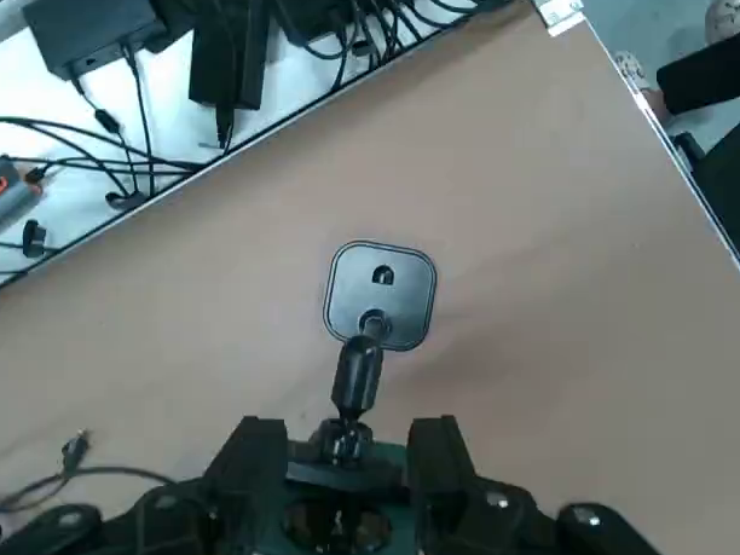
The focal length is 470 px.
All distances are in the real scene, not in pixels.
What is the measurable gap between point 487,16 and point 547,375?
450 mm

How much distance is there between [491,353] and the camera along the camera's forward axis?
0.56 metres

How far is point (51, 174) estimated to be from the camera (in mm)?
588

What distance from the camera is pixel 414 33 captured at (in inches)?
22.94

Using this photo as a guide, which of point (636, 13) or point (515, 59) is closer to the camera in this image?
point (515, 59)

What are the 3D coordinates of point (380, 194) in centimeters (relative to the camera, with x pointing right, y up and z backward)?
(1.3, 10.2, -57.4)

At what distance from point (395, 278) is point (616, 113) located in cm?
34.2

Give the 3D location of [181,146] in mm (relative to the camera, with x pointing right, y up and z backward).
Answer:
(-235, 164, -592)

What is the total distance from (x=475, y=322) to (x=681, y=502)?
32.5 cm

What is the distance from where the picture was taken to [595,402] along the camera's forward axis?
549 millimetres

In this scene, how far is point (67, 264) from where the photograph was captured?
0.58 metres

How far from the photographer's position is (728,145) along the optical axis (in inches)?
33.88

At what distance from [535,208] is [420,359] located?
0.758 feet

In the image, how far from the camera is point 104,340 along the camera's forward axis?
1.878ft

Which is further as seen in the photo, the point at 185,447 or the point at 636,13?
the point at 636,13

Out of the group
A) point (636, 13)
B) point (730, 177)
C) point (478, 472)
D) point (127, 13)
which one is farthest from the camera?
point (636, 13)

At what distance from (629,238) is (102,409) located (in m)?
0.67

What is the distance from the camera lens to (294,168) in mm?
580

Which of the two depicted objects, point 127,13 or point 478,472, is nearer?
point 478,472

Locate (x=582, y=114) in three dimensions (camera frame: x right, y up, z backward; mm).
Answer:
(262, 201, -573)

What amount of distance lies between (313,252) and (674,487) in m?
0.52

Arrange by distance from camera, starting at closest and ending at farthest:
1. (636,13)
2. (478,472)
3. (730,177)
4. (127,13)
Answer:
(478,472), (127,13), (730,177), (636,13)

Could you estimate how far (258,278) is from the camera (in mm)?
572
